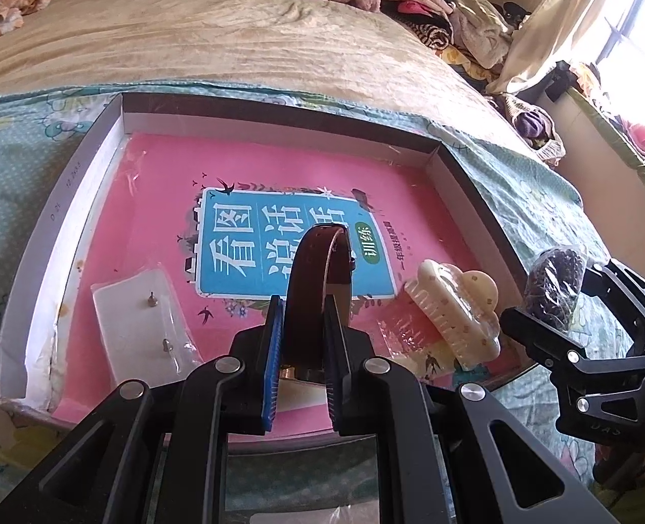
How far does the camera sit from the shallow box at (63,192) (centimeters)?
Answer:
12.2 cm
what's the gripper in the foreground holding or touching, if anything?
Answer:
It looks to have a shiny brown curved band between its jaws.
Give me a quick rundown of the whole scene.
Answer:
A shallow open box with a pink base and a blue label with white Chinese characters sits on a patterned cloth on what looks like a bed. Inside it are a clear packet with two small studs and a cream-colored item with pearl-like dots, and black gripper jaws reach in from the bottom with a brown curved band between them. A second black gripper is at the right next to a clear bag of dark contents, with piled fabric and a bright window behind.
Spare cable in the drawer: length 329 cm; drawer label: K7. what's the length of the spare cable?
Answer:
The spare cable is listed as 329 cm long.
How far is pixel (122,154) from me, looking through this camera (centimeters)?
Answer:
18.6 cm
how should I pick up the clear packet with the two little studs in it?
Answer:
Pinch it gently by an edge of the plastic, away from the studs, so they don't get bent or pulled loose.
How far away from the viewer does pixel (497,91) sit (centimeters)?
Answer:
128.8 cm
